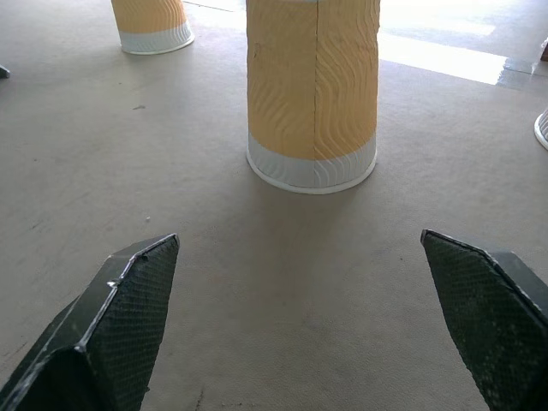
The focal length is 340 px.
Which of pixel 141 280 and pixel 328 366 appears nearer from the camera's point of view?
pixel 141 280

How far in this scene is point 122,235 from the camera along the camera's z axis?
0.504 feet

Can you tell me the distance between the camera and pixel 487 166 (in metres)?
0.17

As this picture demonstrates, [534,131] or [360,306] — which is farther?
[534,131]

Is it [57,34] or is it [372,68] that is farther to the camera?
[57,34]

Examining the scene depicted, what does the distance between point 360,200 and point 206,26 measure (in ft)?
0.95

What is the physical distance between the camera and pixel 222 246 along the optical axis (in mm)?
148

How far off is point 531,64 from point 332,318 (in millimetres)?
262

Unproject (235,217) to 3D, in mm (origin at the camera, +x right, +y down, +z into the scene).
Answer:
(-15, 4, 160)

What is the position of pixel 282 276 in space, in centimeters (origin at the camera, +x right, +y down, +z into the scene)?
(0.6, 2.7, 13.5)

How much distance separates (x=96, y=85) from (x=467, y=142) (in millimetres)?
272

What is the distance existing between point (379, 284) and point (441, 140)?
0.11m

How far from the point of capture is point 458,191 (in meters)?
0.16

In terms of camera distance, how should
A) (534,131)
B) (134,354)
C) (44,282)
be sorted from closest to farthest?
(134,354) < (44,282) < (534,131)

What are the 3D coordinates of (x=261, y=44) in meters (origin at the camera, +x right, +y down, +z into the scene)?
(-0.002, -0.069, 0.142)

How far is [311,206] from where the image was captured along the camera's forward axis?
0.534ft

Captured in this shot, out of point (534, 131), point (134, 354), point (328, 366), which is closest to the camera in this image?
point (134, 354)

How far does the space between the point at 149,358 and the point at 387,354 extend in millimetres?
76

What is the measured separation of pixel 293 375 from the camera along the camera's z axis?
0.11 metres

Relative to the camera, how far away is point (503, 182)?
0.16 metres

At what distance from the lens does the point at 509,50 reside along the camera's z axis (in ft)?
0.88

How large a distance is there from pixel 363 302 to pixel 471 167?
103 millimetres

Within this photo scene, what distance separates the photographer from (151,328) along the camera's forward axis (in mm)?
78
